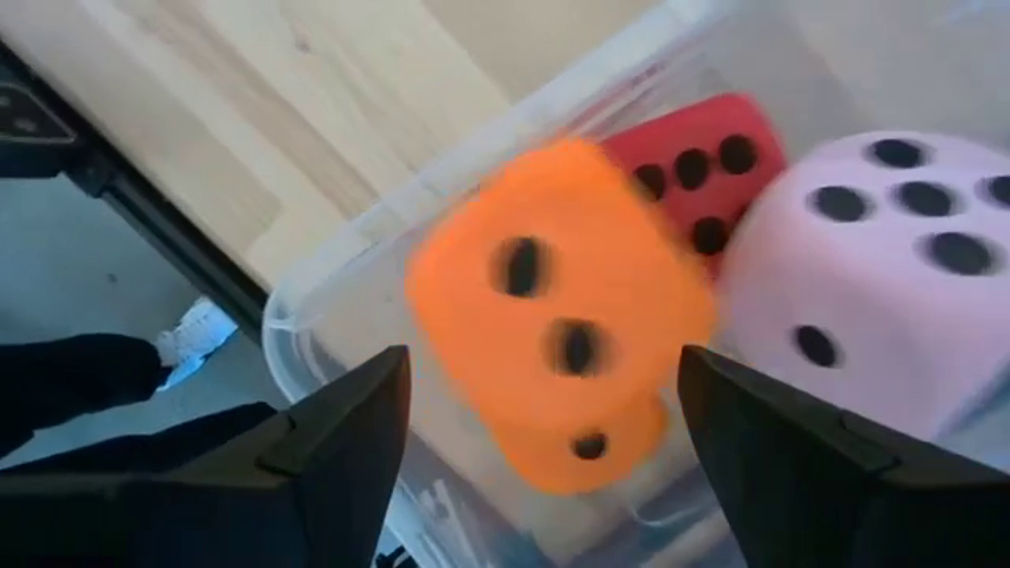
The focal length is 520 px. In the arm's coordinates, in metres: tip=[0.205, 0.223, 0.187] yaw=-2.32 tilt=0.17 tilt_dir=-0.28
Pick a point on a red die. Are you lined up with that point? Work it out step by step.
Red die: at (703, 156)
Spot straight below the gripper: (549, 278)
Gap right in the image ≈ 0.063 m
Gap up in the image ≈ 0.049 m
Image right, in the arm's axes = (cos(yaw), sin(yaw)) = (cos(-2.32), sin(-2.32)) = (-0.681, -0.732)
Image up, in the arm's axes = (-sin(yaw), cos(yaw)) = (0.732, -0.681)
Move = gap right * image right + gap up * image up = 0.063 * (-0.681, -0.732) + 0.049 * (0.732, -0.681) = (-0.007, -0.079) m
New position = tip + move = (0.205, 0.223) + (-0.007, -0.079) = (0.198, 0.144) m
Distance to move = sqrt((-0.007)^2 + (-0.079)^2) = 0.079 m
Lined up (within 0.02 m)? 0.079 >= 0.02, so no
